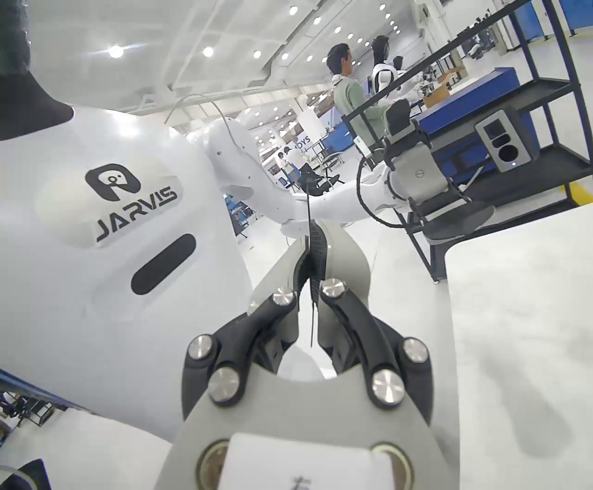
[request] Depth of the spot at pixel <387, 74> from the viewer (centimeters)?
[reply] 241 cm
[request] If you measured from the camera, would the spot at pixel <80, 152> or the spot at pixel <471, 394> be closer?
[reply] The spot at pixel <80, 152>
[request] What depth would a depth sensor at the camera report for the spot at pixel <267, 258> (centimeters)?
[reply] 328 cm
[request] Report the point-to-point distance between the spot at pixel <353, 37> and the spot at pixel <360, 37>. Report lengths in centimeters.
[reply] 17 cm
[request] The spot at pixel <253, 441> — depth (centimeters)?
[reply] 5 cm
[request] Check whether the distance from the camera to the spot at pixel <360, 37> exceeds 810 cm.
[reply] No
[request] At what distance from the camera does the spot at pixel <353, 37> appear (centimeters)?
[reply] 508 cm
